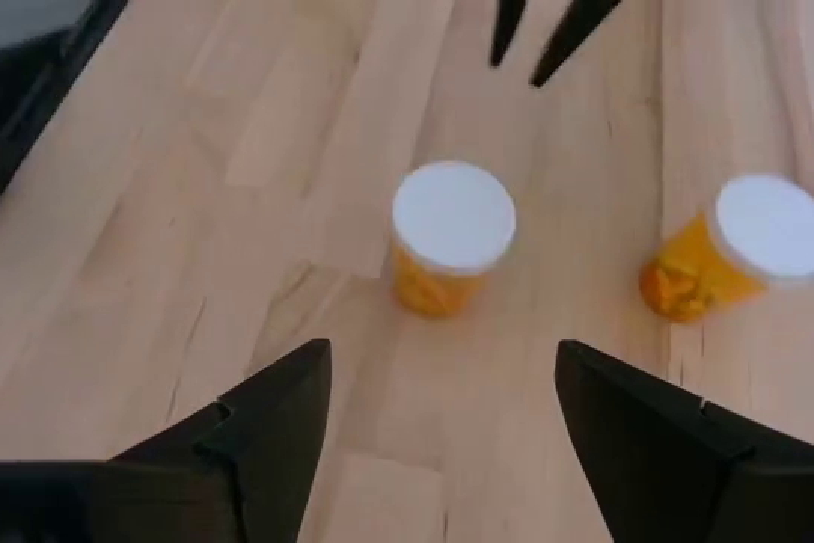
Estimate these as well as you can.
Along the approach direction, how far must the gripper still advance to reach the white round cap at pixel (774, 227) in inches?
3.4 inches.
Tell me which way, left or right, the TCP should go for the white round cap at pixel (774, 227).
Right.
If I want the jaws centered on the white round cap at pixel (774, 227) vertically in the wrist view, how far up or down do I go in inches?
Up by 0.3 inches.
